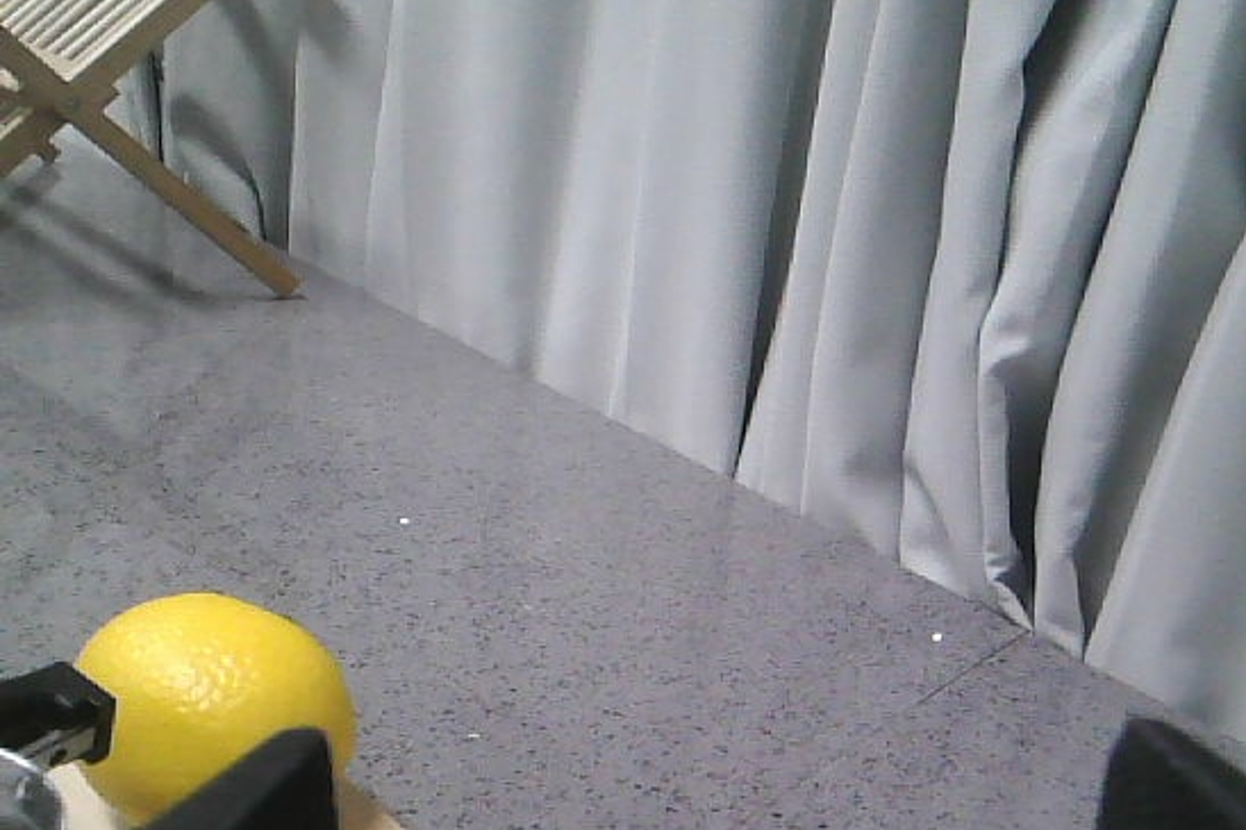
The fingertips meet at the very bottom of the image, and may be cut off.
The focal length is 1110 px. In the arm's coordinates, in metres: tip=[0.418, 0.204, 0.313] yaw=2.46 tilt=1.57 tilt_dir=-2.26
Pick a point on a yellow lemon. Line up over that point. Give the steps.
Yellow lemon: at (212, 694)
Where the gripper would land: below the image
Offset right in the image ≈ -0.120 m
Offset up in the image ≈ 0.159 m
Image right, in the arm's axes = (cos(yaw), sin(yaw)) = (cos(2.46), sin(2.46)) = (-0.777, 0.630)
Image up, in the arm's axes = (-sin(yaw), cos(yaw)) = (-0.630, -0.777)
Move = offset right × image right + offset up × image up = -0.120 × (-0.777, 0.630) + 0.159 × (-0.630, -0.777) = (-0.007, -0.199) m
Goal = tip + move = (0.418, 0.204) + (-0.007, -0.199) = (0.411, 0.005) m
Distance to move = √((-0.007)² + (-0.199)²) = 0.199 m
Already lined up (within 0.02 m)? 0.199 ≥ 0.02, so no
